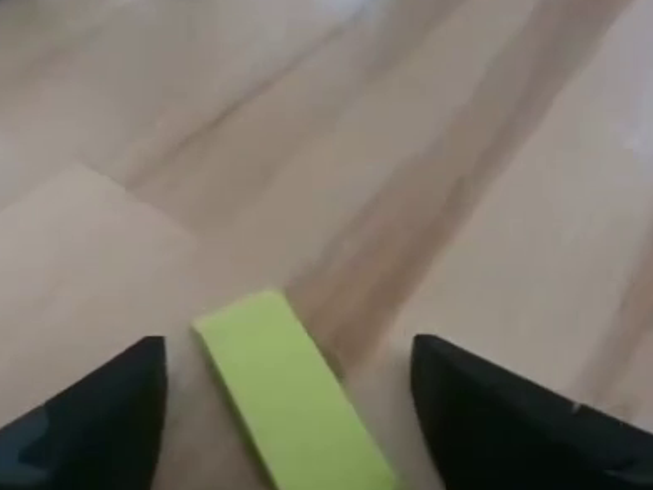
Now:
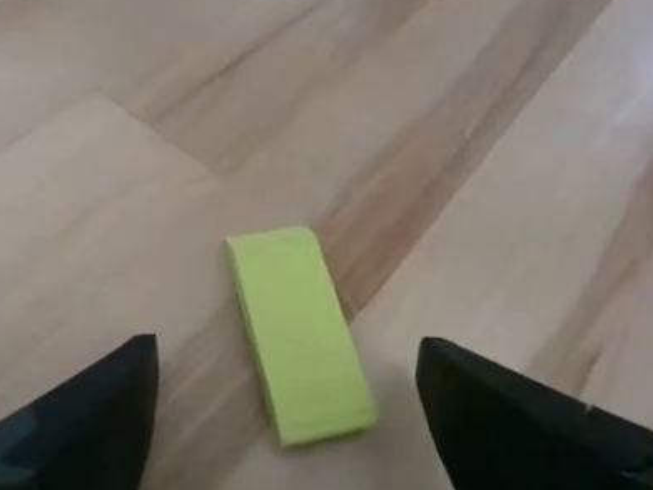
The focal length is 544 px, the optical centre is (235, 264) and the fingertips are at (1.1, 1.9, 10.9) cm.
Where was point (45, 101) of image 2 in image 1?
[28, 173]
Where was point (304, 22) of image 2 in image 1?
[292, 72]
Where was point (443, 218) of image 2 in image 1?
[440, 266]
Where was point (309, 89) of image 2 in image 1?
[297, 139]
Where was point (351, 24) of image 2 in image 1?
[342, 70]
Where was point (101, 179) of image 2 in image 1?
[79, 248]
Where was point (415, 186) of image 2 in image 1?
[410, 232]
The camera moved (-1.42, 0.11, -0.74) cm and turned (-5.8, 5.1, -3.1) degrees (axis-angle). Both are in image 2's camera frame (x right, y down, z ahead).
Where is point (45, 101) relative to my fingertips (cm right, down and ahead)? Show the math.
Match in image 1: (28, 173)
Lens distortion: small
With the camera's turn undone = (28, 173) rotated by (5.8, -5.1, 3.1) degrees = (-28, 97)
Parallax in x = -28 - 45 = -73 px
Pixels from centre = -28 - 235 = -263 px
Depth = (focal length * move right - pixels from centre * move ahead) / parallax = (544 * (-1.42) - (-263) * (-0.74)) / (-73) = (-772.48 - 194.62) / (-73) = -967.1 / (-73) = 13.2 cm
Right of the camera = (x - centre x) * depth / focal length = (45 - 235) * 13.2 / 544 = -4.6 cm
Down from the camera = (y - centre y) * depth / focal length = (101 - 264) * 13.2 / 544 = -4.0 cm
Offset = (right, down, depth) - fingertips = (-4.6, -4.0, 13.2) - (1.1, 1.9, 10.9) = (-5.7, -5.9, 2.3) cm
Is that point where the fingertips would close? no
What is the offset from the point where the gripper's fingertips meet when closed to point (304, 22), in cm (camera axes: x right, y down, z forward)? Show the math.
Match in image 1: (292, 72)
Lens distortion: small
With the camera's turn undone = (292, 72) rotated by (5.8, -5.1, 3.1) degrees = (257, 11)
Parallax in x = 257 - 304 = -47 px
Pixels from centre = 257 - 235 = 22 px
Depth = (focal length * move right - pixels from centre * move ahead) / parallax = (544 * (-1.42) - 22 * (-0.74)) / (-47) = (-772.48 - (-16.28)) / (-47) = -756.2 / (-47) = 16.1 cm
Right of the camera = (x - centre x) * depth / focal length = (304 - 235) * 16.1 / 544 = 2.0 cm
Down from the camera = (y - centre y) * depth / focal length = (22 - 264) * 16.1 / 544 = -7.2 cm
Offset = (right, down, depth) - fingertips = (2.0, -7.2, 16.1) - (1.1, 1.9, 10.9) = (0.9, -9.1, 5.2) cm
Is that point where the fingertips would close? no
